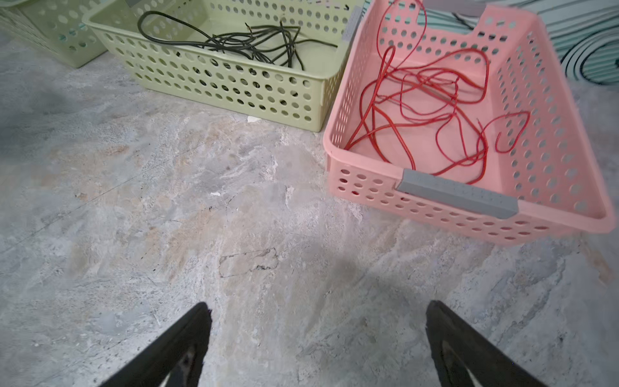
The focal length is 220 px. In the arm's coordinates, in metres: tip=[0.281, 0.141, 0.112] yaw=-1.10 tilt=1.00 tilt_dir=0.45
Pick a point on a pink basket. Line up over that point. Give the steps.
Pink basket: pixel (368, 198)
Going straight down, the gripper lands at: (310, 323)
Offset right in the image ≈ 0.059 m
Offset up in the image ≈ 0.107 m
Image right, in the arm's axes = (cos(yaw), sin(yaw)) = (cos(-1.10), sin(-1.10)) = (0.454, -0.891)
Image up, in the arm's axes = (-sin(yaw), cos(yaw)) = (0.891, 0.454)
Move = offset right · image right + offset up · image up = 0.059 · (0.454, -0.891) + 0.107 · (0.891, 0.454) = (0.122, -0.004) m
Goal = tip + move = (0.281, 0.141) + (0.122, -0.004) = (0.403, 0.137) m
Length of the move = √(0.122² + (-0.004)²) = 0.122 m
Lined up already (within 0.02 m)? 0.122 ≥ 0.02, so no
